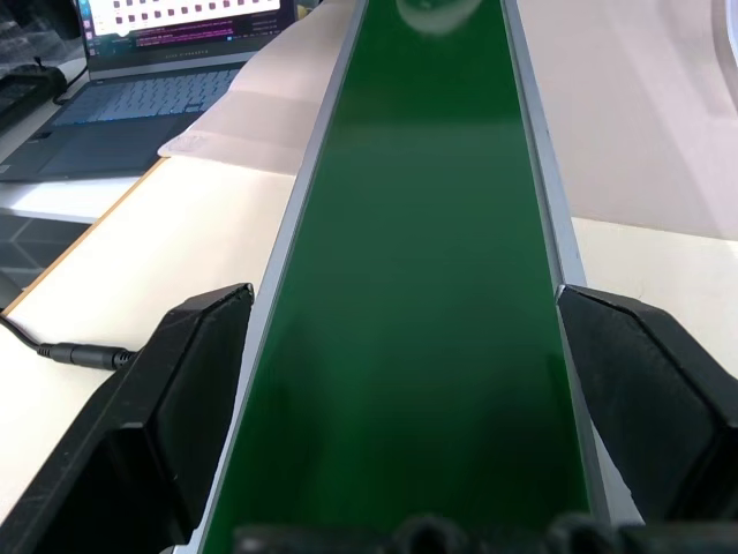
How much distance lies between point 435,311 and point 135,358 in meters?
0.074

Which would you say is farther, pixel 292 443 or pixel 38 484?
pixel 292 443

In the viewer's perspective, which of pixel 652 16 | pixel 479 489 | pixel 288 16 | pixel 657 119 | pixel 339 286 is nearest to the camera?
pixel 479 489

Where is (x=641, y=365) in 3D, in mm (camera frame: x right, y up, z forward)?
(45, -14, 74)

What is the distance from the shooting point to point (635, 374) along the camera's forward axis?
2.95 inches

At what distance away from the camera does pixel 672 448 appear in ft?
0.219

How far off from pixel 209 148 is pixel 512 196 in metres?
0.258

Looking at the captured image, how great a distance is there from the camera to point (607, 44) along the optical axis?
346mm

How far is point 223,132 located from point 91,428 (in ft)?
1.053

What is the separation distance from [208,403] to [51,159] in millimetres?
496

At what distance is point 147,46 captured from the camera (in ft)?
1.776

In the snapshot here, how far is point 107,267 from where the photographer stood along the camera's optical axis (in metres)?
0.266

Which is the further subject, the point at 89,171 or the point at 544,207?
the point at 89,171

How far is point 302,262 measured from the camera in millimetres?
136

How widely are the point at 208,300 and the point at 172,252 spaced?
7.95 inches

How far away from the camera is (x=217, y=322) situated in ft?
0.263

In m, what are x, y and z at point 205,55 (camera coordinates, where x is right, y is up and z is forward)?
(-0.189, 0.264, 0.534)

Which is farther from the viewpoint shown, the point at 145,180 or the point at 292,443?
the point at 145,180

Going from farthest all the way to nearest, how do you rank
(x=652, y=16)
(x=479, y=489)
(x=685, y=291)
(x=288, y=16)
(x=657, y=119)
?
1. (x=288, y=16)
2. (x=652, y=16)
3. (x=657, y=119)
4. (x=685, y=291)
5. (x=479, y=489)

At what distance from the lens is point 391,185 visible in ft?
0.504

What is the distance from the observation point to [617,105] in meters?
0.292

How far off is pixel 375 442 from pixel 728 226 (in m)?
0.214

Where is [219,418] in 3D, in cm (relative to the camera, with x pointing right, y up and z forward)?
(-2.6, -2.5, 8.0)
